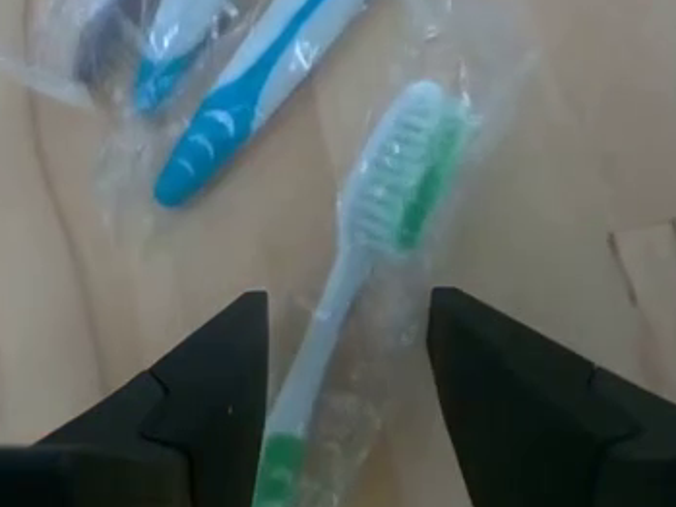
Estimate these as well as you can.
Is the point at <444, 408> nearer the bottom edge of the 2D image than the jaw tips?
Yes.

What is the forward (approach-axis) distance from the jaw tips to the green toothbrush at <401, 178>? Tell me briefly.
I'd say 0.8 cm.

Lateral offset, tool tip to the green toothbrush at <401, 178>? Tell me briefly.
My estimate is 0.8 cm to the right.

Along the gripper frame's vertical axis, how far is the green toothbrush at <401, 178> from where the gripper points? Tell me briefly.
Shift 2.1 cm up to line up.

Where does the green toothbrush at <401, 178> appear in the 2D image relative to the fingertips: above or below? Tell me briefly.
The green toothbrush at <401, 178> appears above the fingertips in the 2D image.

